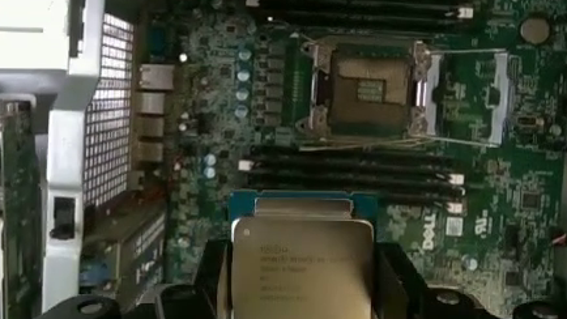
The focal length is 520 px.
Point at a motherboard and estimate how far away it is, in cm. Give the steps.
Location: (406, 86)
Edges: (139, 120), (566, 148)
Span in pixels = sqrt((566 - 139)^2 + (148 - 120)^2) = 428 px
True span: about 30.3 cm
Depth = focal length * true span / span in pixels = 520 * 30.3 / 428 = 36.8 cm
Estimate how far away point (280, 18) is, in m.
0.372
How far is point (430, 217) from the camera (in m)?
0.376
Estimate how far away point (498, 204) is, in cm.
37.3
